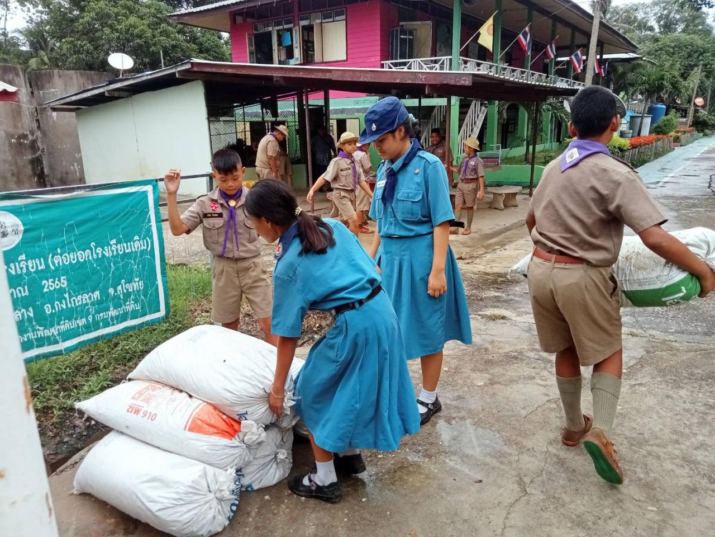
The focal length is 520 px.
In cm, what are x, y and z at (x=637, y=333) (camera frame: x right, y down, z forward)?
(213, 49, 396)

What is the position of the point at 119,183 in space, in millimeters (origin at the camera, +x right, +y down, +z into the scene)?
(-1449, -516, 3170)

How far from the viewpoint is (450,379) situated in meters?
3.29

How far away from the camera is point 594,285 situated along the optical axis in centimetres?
211

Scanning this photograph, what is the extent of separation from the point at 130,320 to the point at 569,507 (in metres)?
2.70

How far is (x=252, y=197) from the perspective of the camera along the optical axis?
1935mm

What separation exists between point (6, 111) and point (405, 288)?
1354 centimetres

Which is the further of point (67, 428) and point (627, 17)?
point (627, 17)

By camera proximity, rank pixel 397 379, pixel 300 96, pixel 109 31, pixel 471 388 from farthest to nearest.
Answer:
pixel 109 31, pixel 300 96, pixel 471 388, pixel 397 379

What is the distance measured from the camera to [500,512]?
2.12 m

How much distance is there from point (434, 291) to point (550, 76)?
19.6 m

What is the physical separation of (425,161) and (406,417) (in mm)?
1211

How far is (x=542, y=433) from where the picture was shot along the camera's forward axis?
264 centimetres

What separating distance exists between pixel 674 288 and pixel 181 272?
14.7ft

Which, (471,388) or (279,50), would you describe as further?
(279,50)

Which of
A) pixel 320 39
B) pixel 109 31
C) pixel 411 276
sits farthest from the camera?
pixel 109 31

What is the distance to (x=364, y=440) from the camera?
2.02 meters

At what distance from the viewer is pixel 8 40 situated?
24.7m

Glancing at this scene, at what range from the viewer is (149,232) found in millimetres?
3377

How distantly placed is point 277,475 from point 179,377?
615mm

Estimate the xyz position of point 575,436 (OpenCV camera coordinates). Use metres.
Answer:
(1.05, 0.80, 2.50)

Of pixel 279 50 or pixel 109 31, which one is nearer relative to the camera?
pixel 279 50

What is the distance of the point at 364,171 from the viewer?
8.13 meters
